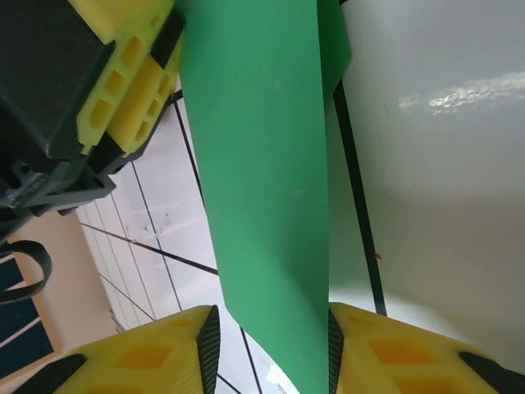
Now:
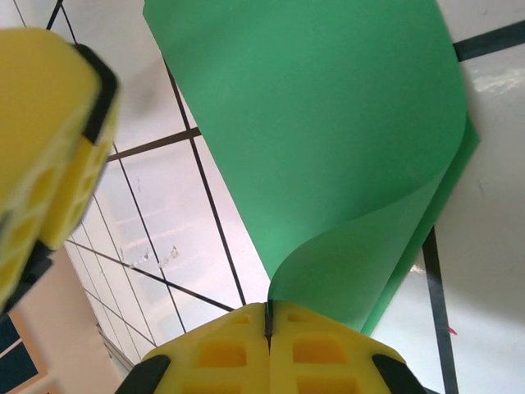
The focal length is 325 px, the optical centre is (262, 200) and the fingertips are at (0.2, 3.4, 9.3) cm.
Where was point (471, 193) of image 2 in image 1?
[380, 114]
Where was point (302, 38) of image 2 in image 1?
out of view
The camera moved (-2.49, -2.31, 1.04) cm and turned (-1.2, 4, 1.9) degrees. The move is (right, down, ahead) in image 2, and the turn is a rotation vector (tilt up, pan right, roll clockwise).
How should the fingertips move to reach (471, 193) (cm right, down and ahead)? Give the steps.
Same point in image 1: (380, 114)
Lens distortion: small
Corrected for the turn = (380, 114) rotated by (1.2, -4, -1.9) degrees = (353, 105)
Disparity in x = 353 - 471 = -118 px
Pixels from centre = 353 - 262 = 91 px
Depth = (focal length * move right - pixels from centre * move ahead) / disparity = (325 * (-2.49) - 91 * 1.04) / (-118) = (-809.25 - 94.64) / (-118) = -903.89 / (-118) = 7.7 cm
Right of the camera = (x - centre x) * depth / focal length = (471 - 262) * 7.7 / 325 = 5.0 cm
Down from the camera = (y - centre y) * depth / focal length = (193 - 200) * 7.7 / 325 = -0.2 cm
Offset = (right, down, depth) - fingertips = (5.0, -0.2, 7.7) - (0.2, 3.4, 9.3) = (4.8, -3.6, -1.6) cm
Between the fingers? no
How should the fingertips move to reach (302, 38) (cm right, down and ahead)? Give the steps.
Same point in image 1: out of view, so can't triangulate
Depth by eye: about 9.1 cm
Right of the camera = (x - centre x) * depth / focal length = (302 - 262) * 9.1 / 325 = 1.1 cm
Down from the camera = (y - centre y) * depth / focal length = (38 - 200) * 9.1 / 325 = -4.5 cm
Offset = (right, down, depth) - fingertips = (1.1, -4.5, 9.1) - (0.2, 3.4, 9.3) = (0.9, -7.9, -0.2) cm
Between the fingers? no
